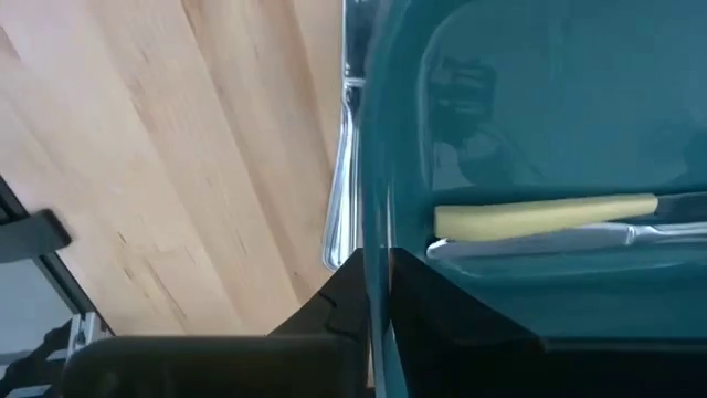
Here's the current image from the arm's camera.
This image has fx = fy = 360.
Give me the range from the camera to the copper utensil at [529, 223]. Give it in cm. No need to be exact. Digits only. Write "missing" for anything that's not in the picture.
missing
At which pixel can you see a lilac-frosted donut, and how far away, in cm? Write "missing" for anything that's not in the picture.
missing
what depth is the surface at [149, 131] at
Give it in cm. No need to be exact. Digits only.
19
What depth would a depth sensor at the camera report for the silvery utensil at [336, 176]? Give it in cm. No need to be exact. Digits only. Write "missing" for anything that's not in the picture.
19
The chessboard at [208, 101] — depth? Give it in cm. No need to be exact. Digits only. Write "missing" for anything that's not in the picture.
missing
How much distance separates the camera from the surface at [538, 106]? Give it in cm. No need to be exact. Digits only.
16
